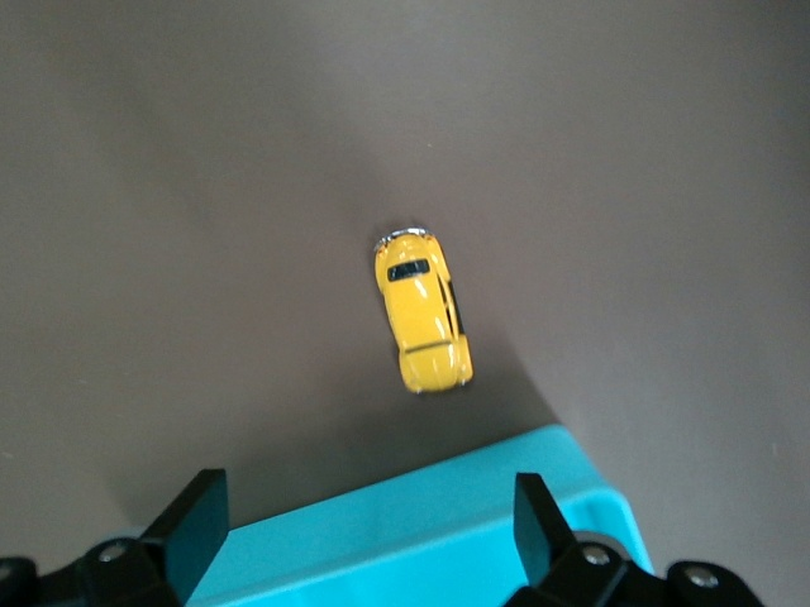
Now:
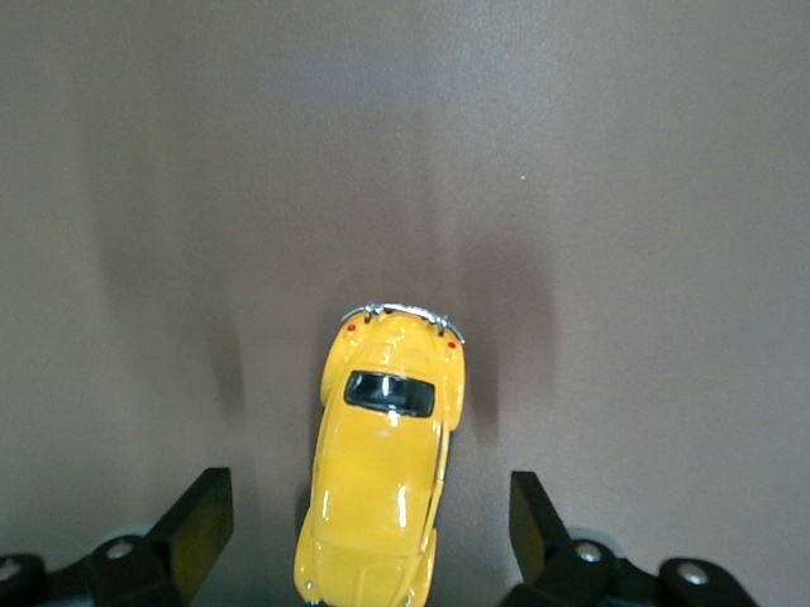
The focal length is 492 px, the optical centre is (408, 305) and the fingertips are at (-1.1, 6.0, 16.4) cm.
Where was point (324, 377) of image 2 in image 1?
[377, 281]
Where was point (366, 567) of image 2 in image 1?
[434, 356]
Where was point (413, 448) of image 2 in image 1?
[428, 294]
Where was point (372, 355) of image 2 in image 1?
[395, 258]
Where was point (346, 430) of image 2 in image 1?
[395, 297]
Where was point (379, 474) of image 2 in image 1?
[421, 311]
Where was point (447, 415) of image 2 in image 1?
[439, 271]
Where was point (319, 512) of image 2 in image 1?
[403, 343]
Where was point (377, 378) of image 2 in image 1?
[401, 266]
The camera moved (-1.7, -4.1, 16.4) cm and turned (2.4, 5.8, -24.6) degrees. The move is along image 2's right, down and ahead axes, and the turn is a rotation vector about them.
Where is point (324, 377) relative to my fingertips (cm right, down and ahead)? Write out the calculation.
Same point in image 1: (377, 281)
Lens distortion: small
Without the rotation = (377, 281) rotated by (-2.4, -5.8, 24.6) degrees = (337, 279)
Disparity in y = 279 − 377 = -98 px
Pixels from centre = 279 − 305 = -26 px
Depth = (focal length × move down − pixels from centre × move ahead) ÷ disparity = (492 × (-4.1) − (-26) × 16.4) ÷ (-98) = (-2017.2 − (-426.4)) ÷ (-98) = -1590.8 ÷ (-98) = 16.2 cm
Right of the camera = (x − centre x) × depth ÷ focal length = (324 − 408) × 16.2 ÷ 492 = -2.8 cm
Down from the camera = (y − centre y) × depth ÷ focal length = (377 − 305) × 16.2 ÷ 492 = 2.4 cm
From the fingertips = (right, down, depth) − fingertips = (-2.8, 2.4, 16.2) − (-1.1, 6.0, 16.4) = (-1.7, -3.6, -0.2) cm
Is that point where the fingertips would close? no
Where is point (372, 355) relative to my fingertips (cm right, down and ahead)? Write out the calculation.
Same point in image 1: (395, 258)
Lens distortion: small
Without the rotation = (395, 258) rotated by (-2.4, -5.8, 24.6) degrees = (363, 266)
Disparity in y = 266 − 355 = -89 px
Pixels from centre = 266 − 305 = -39 px
Depth = (focal length × move down − pixels from centre × move ahead) ÷ disparity = (492 × (-4.1) − (-39) × 16.4) ÷ (-89) = (-2017.2 − (-639.6)) ÷ (-89) = -1377.6 ÷ (-89) = 15.5 cm
Right of the camera = (x − centre x) × depth ÷ focal length = (372 − 408) × 15.5 ÷ 492 = -1.1 cm
Down from the camera = (y − centre y) × depth ÷ focal length = (355 − 305) × 15.5 ÷ 492 = 1.6 cm
From the fingertips = (right, down, depth) − fingertips = (-1.1, 1.6, 15.5) − (-1.1, 6.0, 16.4) = (0.0, -4.4, -0.9) cm
Is that point where the fingertips would close? no
